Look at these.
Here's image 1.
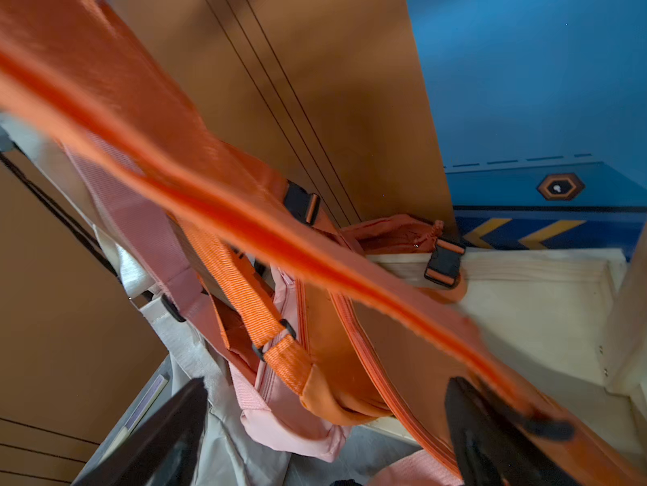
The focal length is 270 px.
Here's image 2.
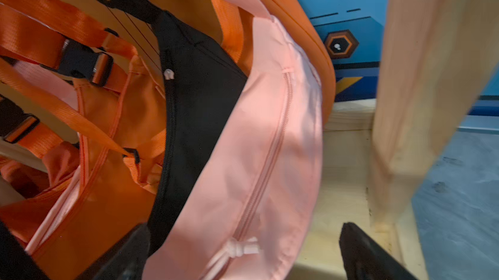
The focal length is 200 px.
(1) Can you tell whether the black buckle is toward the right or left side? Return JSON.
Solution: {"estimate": "left"}
